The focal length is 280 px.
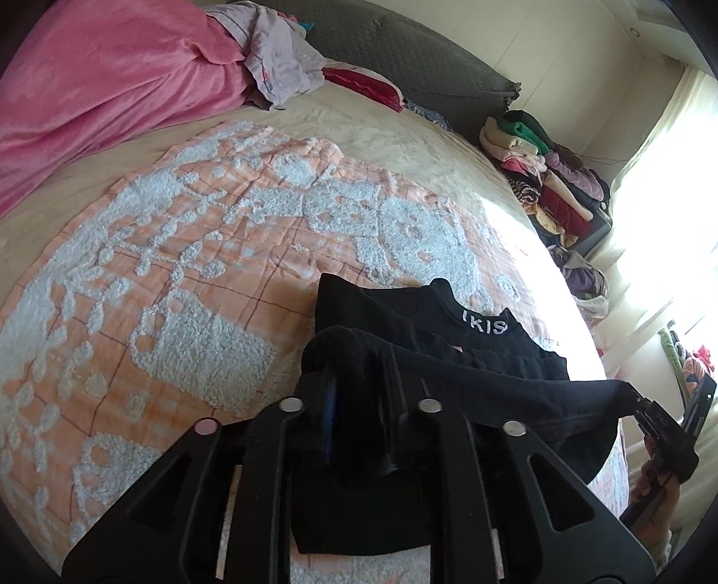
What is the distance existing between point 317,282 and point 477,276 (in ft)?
0.910

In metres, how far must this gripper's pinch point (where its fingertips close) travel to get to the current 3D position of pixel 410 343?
0.101

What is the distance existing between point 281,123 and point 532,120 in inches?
63.18

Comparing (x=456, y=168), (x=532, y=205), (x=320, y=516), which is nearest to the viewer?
(x=320, y=516)

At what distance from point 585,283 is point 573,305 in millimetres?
922

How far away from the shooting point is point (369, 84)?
1124 millimetres

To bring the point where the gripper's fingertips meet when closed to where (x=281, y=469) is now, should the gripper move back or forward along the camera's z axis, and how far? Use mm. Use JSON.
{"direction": "back", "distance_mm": 79}

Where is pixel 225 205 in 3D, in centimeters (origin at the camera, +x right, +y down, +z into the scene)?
(-14.9, -9.1, 27.6)

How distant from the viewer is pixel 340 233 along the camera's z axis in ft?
1.068

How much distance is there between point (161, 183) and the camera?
0.802 ft

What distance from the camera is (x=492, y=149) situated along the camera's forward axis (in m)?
1.457

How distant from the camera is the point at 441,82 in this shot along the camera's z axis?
1.407 m

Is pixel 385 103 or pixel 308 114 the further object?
pixel 385 103

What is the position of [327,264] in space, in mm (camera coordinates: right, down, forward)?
(-31, -22, 278)

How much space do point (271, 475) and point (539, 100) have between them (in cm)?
262.3

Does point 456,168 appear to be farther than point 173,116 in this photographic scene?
Yes

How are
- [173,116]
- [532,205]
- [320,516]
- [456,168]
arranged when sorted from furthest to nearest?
[532,205]
[456,168]
[173,116]
[320,516]

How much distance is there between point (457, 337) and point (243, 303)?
21.3cm

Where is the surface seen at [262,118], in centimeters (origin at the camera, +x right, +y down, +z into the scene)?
(-20.3, -35.6, 48.3)

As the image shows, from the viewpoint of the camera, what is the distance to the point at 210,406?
152 millimetres

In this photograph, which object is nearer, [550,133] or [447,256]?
[447,256]

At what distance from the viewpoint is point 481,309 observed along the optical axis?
1.183ft

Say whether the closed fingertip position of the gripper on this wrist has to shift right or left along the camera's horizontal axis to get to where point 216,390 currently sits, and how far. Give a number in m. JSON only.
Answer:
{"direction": "left", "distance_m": 0.096}

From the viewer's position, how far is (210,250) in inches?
8.79

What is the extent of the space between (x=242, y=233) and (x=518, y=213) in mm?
959

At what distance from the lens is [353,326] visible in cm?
20.5

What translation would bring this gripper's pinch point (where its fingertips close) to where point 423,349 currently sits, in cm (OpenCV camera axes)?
(5.6, 1.9, 9.6)
